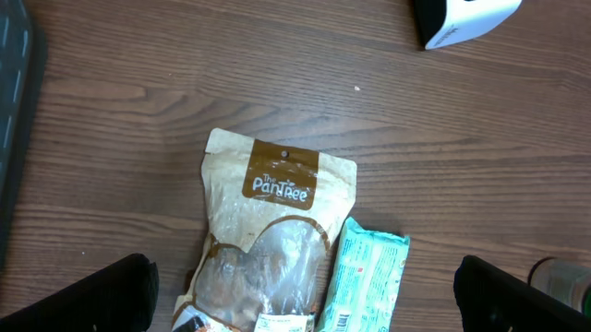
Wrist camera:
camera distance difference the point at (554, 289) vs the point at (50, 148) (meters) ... 0.061
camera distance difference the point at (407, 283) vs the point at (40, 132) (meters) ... 0.066
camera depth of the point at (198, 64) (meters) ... 0.300
